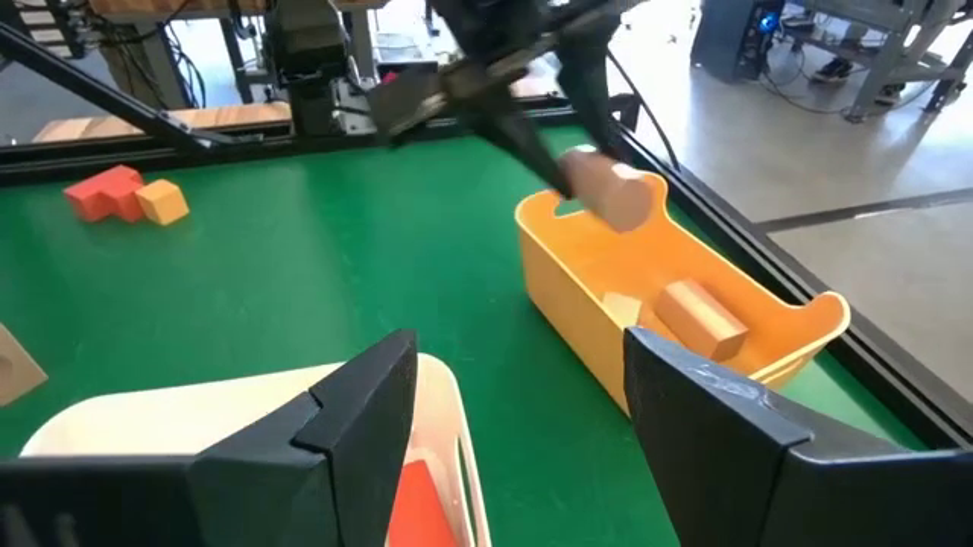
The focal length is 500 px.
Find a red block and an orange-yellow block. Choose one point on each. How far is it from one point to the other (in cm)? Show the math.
Red block: pixel (102, 195), depth ≈ 47.4 cm
Orange-yellow block: pixel (160, 195), depth ≈ 46.8 cm
Offset across the image ≈ 6.1 cm
Depth offset = 47.4 − 46.8 = 0.6 cm
Distance = √(offset across the image² + depth offset²) = √(6.1² + 0.6²) = 6.1 cm
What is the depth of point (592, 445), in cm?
30.3
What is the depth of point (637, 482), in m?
0.285
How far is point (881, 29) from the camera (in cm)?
253.3
